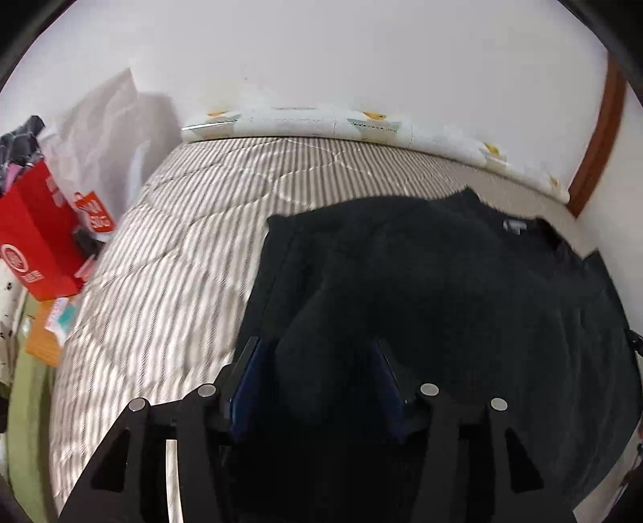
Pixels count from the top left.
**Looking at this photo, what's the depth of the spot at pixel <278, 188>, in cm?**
24.6 centimetres

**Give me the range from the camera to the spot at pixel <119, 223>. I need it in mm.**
203 millimetres

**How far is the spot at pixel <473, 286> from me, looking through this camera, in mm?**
161 millimetres

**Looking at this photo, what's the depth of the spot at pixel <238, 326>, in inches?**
5.9 inches

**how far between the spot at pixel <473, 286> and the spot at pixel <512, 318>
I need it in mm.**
46 millimetres

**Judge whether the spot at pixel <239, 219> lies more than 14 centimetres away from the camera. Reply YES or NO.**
YES

